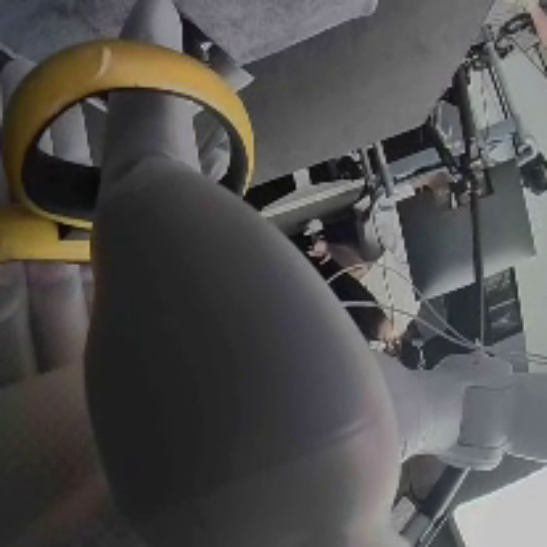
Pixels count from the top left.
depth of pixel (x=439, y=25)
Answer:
Approximately 37.5 cm
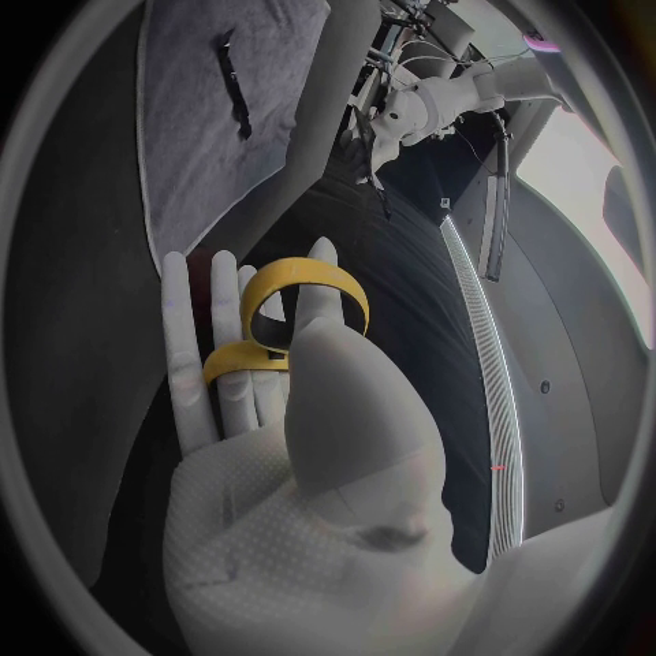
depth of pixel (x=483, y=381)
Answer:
Approximately 113.5 cm
